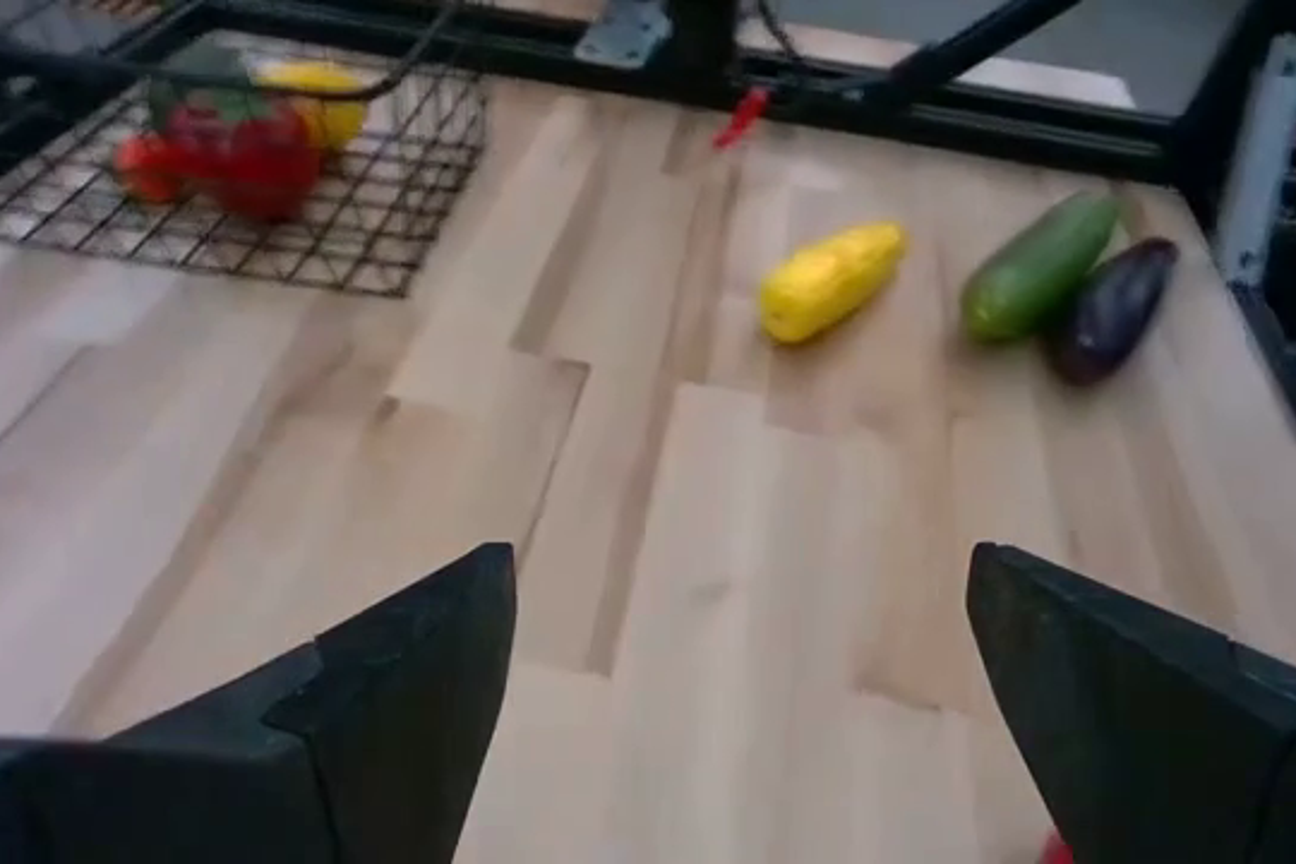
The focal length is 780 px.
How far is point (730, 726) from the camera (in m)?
0.27
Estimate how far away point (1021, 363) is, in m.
0.41
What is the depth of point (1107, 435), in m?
0.38
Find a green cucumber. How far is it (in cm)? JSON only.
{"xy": [1018, 289], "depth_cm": 40.0}
